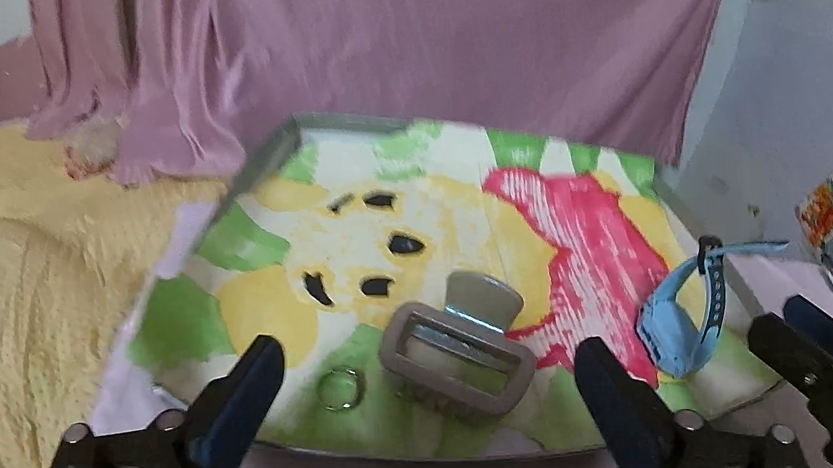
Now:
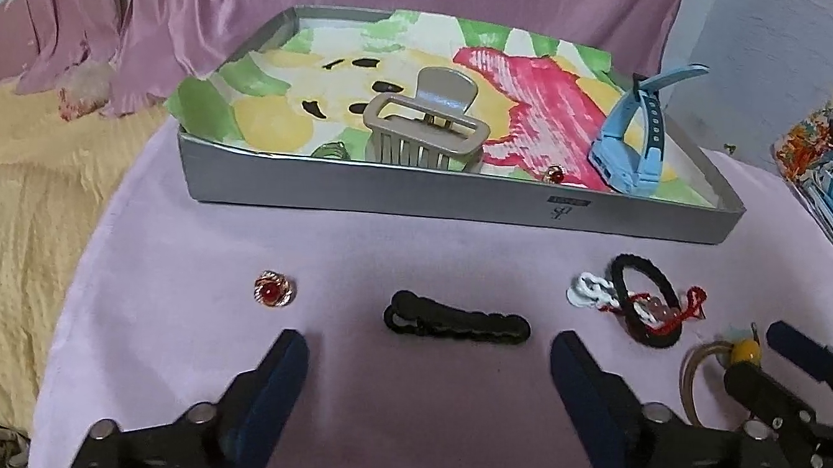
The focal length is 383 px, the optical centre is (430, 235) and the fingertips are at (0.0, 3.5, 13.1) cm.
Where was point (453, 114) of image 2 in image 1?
[488, 340]
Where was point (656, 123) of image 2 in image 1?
[719, 299]
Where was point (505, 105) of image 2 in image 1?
[544, 257]
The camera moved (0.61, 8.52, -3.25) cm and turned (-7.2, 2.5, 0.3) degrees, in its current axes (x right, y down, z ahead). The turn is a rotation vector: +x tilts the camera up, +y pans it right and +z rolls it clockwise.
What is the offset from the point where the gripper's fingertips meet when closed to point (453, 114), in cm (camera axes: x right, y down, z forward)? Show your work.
Same point in image 1: (488, 340)
Lens distortion: small
Corrected for the turn = (488, 340) rotated by (7.2, -2.5, -0.3) degrees = (470, 289)
Shift in y = 289 - 114 = 175 px
Pixels from centre = 289 - 235 = 54 px
Depth = (focal length × move down - pixels from centre × move ahead) / shift = (383 × 8.52 - 54 × (-3.25)) / 175 = (3263.16 - (-175.5)) / 175 = 3438.66 / 175 = 19.6 cm
Right of the camera ≈ 1.2 cm
Down from the camera ≈ -6.5 cm
Offset = (right, down, depth) - fingertips = (1.2, -6.5, 19.6) - (0.0, 3.5, 13.1) = (1.2, -10.0, 6.5) cm
Would the fingertips close on that exact spot? no
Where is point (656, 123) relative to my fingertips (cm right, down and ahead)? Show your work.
Same point in image 1: (719, 299)
Lens distortion: too large to triangulate
Estimated depth ≈ 20.8 cm
Right of the camera ≈ 14.6 cm
Down from the camera ≈ -7.2 cm
Offset = (right, down, depth) - fingertips = (14.6, -7.2, 20.8) - (0.0, 3.5, 13.1) = (14.6, -10.7, 7.7) cm
Would the fingertips close on that exact spot? no
